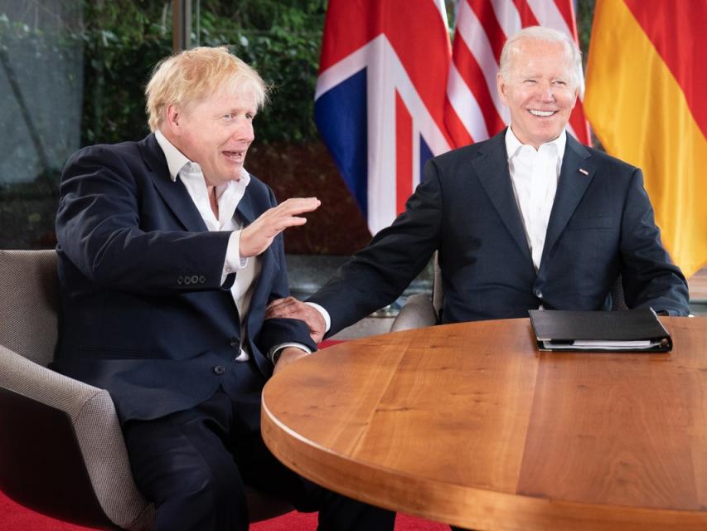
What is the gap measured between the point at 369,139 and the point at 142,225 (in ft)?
9.48

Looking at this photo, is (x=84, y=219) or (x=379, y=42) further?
(x=379, y=42)

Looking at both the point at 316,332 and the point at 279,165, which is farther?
the point at 279,165

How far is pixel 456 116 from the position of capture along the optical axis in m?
4.72

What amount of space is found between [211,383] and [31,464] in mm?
371

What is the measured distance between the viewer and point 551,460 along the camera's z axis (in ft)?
3.75

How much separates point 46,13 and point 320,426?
583cm

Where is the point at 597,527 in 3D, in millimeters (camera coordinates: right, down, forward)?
(245, 263, 1011)

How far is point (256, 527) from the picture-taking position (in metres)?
2.70

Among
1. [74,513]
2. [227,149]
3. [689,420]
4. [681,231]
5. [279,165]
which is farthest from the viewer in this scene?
[279,165]

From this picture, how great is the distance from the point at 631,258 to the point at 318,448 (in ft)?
5.00

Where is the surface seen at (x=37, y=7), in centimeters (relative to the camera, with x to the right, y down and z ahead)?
(-204, -166, 646)

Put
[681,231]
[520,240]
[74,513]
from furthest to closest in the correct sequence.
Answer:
[681,231], [520,240], [74,513]

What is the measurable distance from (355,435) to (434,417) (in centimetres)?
13

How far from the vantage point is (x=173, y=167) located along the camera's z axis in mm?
2055

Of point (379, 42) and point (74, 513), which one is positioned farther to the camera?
point (379, 42)

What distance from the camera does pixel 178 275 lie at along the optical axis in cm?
181

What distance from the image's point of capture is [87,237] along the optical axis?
1.85 metres

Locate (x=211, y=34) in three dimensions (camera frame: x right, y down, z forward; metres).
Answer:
(-0.89, -1.44, 6.26)

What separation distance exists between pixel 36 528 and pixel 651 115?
3.31 m

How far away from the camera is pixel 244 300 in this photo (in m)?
2.13

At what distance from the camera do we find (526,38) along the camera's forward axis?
263cm

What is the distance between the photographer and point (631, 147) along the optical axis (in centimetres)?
469
